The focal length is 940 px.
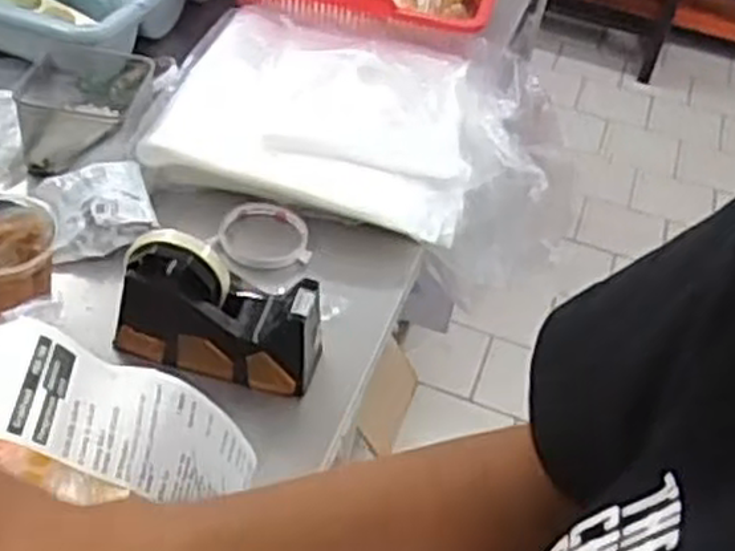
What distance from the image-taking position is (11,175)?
35.16 inches

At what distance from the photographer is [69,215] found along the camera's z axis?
84.0cm

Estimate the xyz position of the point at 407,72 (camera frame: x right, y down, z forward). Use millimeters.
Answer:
(41, -220, 1012)

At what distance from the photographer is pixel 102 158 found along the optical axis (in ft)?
2.859

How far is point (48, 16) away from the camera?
1.019 m

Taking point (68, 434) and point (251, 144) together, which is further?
point (251, 144)

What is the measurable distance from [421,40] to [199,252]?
17.79 inches

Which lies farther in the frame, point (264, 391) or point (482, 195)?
point (482, 195)

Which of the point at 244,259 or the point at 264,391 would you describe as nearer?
the point at 264,391

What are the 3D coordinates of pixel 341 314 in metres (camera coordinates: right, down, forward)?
(-0.024, 0.032, 0.810)

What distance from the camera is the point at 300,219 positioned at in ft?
2.912

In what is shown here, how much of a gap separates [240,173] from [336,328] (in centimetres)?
20.4

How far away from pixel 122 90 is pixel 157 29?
13.7 cm

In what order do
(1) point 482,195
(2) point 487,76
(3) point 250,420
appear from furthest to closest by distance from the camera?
(2) point 487,76 → (1) point 482,195 → (3) point 250,420

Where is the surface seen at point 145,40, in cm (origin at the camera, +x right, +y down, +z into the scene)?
(-27.6, -29.1, 112.7)

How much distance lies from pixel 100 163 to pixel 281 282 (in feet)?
0.695

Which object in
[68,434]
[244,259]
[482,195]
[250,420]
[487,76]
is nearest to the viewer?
[68,434]

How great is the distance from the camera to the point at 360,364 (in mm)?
782

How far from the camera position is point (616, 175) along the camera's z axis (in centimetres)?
261.2

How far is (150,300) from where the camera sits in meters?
0.711

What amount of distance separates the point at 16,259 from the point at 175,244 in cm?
12.2

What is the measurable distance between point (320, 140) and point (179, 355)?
308 millimetres

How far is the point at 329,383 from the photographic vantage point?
2.515ft
